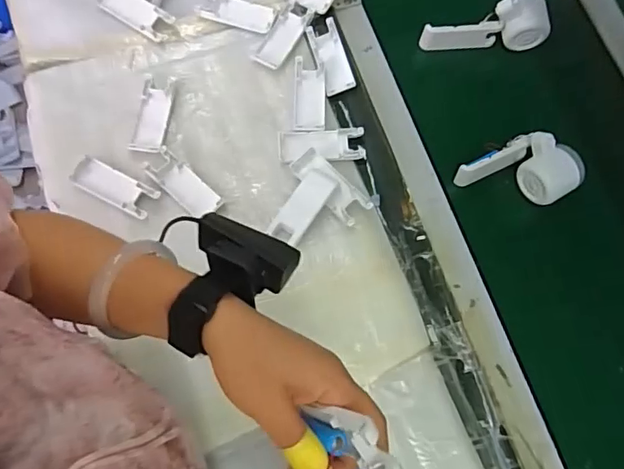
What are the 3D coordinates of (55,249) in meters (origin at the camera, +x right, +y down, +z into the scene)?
(-0.180, 0.011, 0.357)

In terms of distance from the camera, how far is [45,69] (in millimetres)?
649

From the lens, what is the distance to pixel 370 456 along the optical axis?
0.282 metres

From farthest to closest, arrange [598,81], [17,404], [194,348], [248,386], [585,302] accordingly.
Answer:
[598,81] > [585,302] > [194,348] > [248,386] > [17,404]

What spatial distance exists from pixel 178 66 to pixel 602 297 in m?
0.590

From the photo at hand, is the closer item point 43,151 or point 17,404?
point 17,404

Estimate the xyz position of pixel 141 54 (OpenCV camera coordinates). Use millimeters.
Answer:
(-219, -230, 658)

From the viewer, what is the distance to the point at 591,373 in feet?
1.988

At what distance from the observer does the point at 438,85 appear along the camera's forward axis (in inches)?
31.46

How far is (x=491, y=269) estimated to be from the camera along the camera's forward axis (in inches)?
25.60

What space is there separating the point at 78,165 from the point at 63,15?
0.699ft

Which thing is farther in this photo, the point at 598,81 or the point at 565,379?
the point at 598,81

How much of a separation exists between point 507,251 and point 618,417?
22.9 centimetres

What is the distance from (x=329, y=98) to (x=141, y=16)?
0.877 ft

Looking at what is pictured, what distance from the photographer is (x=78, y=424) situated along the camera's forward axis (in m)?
0.266

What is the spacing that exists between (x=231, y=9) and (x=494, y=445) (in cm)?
62.4

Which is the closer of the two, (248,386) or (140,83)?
(248,386)

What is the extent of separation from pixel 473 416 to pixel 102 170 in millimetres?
509

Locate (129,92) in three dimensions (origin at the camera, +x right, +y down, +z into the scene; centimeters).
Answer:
(-22.7, -17.7, 63.9)

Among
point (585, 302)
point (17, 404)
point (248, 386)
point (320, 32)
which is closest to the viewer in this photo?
point (17, 404)

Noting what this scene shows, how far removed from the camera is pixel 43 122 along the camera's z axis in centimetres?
63.1

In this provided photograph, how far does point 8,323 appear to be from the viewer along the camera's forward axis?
252 mm

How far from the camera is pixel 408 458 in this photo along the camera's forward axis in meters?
0.537
